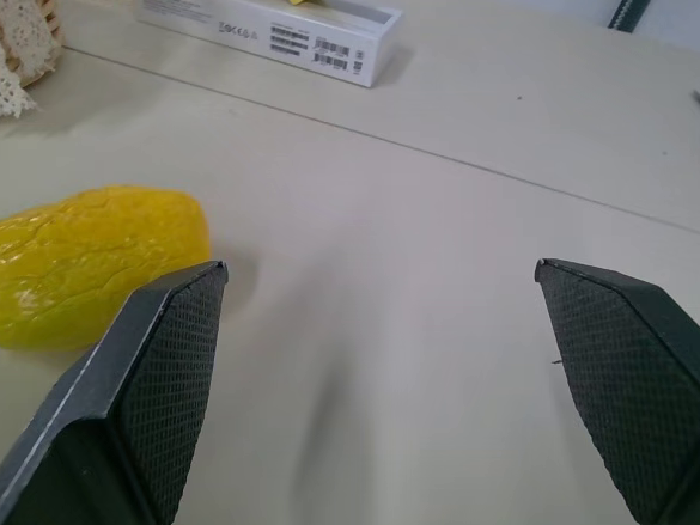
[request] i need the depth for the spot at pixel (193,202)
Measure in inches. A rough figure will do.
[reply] Somewhere near 7 in.
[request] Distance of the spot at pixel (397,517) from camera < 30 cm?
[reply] yes
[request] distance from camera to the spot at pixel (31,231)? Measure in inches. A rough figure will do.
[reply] It's about 5 in away.
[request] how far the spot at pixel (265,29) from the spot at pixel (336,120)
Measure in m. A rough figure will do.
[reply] My estimate is 0.09 m.
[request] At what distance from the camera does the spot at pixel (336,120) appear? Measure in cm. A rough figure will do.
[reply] 30 cm from the camera.
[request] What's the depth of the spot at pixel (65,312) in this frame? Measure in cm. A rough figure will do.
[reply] Maybe 13 cm.
